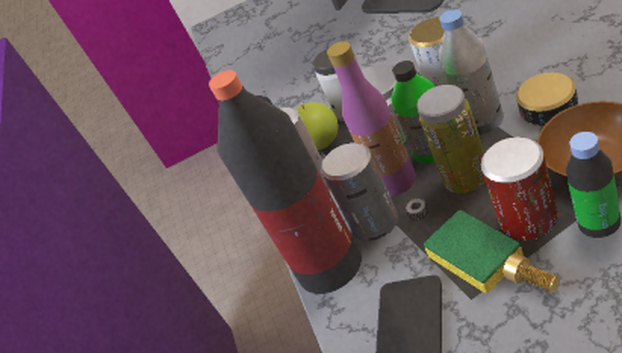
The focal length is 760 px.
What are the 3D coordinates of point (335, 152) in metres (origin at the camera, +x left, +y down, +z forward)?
(-0.031, -0.031, 0.963)

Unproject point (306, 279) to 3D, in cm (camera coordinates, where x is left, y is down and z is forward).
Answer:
(0.4, 12.8, 95.5)

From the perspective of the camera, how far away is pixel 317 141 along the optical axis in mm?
1148

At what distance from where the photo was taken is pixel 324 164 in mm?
954

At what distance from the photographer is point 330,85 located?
1159 mm

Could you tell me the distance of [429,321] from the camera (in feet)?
2.82

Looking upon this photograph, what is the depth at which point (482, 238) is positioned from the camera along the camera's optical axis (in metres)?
0.89

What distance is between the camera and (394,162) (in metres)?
1.01

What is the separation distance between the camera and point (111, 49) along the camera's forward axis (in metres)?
2.63

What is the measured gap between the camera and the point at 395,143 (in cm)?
99.9

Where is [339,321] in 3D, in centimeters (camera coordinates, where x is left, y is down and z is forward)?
(-3.6, 17.6, 92.4)

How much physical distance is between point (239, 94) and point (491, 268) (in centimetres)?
34.2

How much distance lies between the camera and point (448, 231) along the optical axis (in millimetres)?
923
